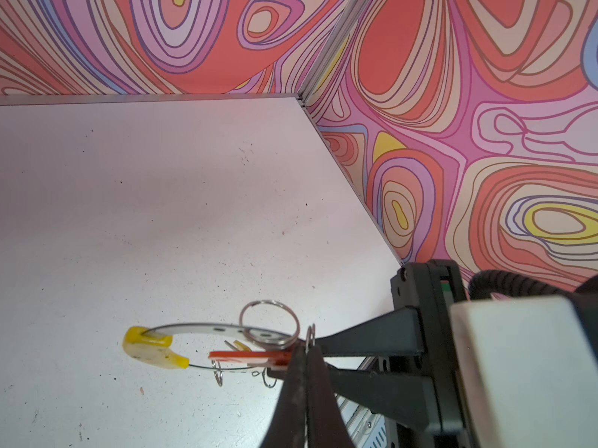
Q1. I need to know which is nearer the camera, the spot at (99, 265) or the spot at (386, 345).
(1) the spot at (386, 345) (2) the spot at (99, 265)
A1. (1)

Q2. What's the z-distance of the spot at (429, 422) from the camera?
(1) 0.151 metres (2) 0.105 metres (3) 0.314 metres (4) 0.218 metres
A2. (2)

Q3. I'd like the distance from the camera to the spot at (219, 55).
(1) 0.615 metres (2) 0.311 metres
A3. (1)

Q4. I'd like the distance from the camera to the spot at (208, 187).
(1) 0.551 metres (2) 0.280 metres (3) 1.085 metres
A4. (1)

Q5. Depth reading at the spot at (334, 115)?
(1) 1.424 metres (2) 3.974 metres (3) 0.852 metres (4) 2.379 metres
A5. (3)

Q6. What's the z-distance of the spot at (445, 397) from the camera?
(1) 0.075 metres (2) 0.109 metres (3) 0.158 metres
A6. (2)

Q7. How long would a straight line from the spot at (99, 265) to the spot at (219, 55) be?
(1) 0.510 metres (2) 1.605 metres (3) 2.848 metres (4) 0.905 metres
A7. (1)

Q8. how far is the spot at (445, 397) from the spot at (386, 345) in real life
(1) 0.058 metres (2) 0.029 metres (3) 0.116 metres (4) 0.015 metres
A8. (2)

